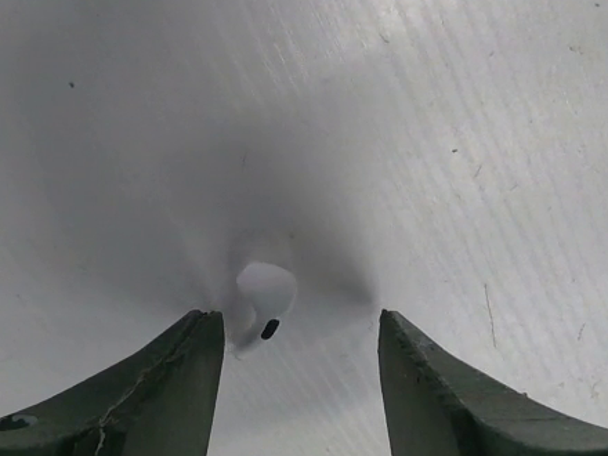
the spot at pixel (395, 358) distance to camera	11.5 cm
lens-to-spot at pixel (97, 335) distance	15.2 cm
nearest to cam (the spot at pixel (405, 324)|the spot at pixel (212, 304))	the spot at pixel (405, 324)
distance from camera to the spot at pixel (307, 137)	13.3 cm
